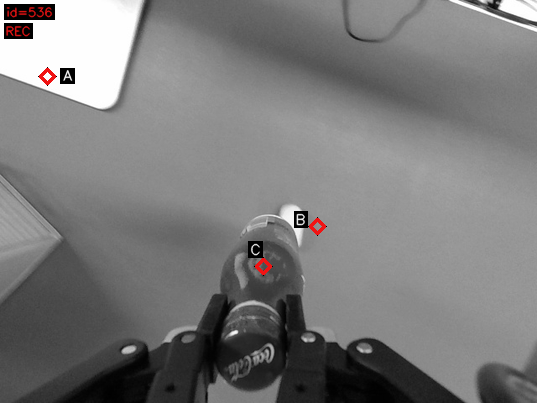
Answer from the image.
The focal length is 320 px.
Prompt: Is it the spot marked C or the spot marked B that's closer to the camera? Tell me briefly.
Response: Closer: the spot marked C

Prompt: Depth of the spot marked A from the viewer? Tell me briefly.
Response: 62 centimetres or so.

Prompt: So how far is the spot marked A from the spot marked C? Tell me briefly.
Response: About 70 centimetres apart.

